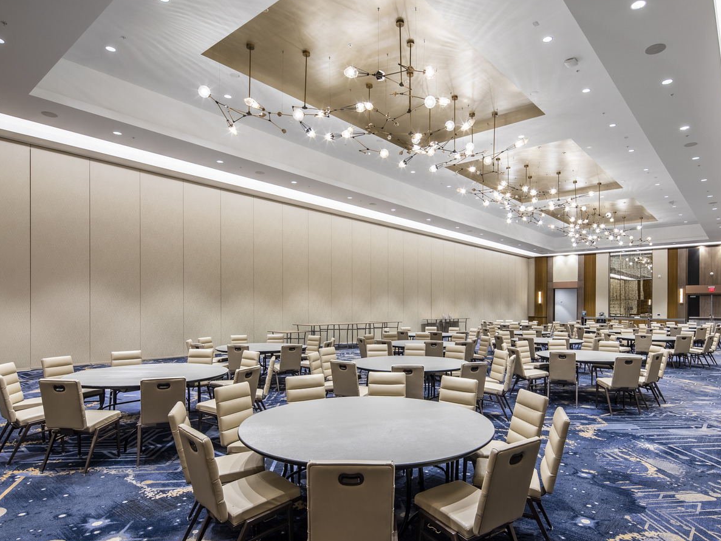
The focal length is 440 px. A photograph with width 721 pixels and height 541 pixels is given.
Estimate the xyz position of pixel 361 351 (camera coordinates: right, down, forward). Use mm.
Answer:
(52, 1635, 9202)

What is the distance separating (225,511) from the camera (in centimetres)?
280

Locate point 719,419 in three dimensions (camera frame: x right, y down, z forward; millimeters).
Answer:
(5464, 2258, 6450)

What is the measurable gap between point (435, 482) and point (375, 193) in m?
10.6

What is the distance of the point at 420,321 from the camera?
20.6 m

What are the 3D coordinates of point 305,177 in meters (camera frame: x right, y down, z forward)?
(-1.44, -2.52, 11.94)

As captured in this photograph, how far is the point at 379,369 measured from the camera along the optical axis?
6279 millimetres

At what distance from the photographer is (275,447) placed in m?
2.87

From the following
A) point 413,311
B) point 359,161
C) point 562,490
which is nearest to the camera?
point 562,490

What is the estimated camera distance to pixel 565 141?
33.9 feet

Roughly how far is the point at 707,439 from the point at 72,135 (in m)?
13.0

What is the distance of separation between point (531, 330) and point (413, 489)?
993cm

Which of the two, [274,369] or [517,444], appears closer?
[517,444]

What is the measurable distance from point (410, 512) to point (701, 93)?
7.22 meters

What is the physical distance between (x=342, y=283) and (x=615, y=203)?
11.2m

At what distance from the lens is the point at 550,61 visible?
21.3 feet

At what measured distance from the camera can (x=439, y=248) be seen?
71.6ft

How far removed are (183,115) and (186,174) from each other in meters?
3.24

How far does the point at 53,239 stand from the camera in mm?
10591

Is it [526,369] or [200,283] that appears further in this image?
[200,283]

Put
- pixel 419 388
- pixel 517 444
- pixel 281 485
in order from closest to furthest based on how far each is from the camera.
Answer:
pixel 517 444 < pixel 281 485 < pixel 419 388

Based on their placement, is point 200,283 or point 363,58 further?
point 200,283

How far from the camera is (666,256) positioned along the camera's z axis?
23.3m
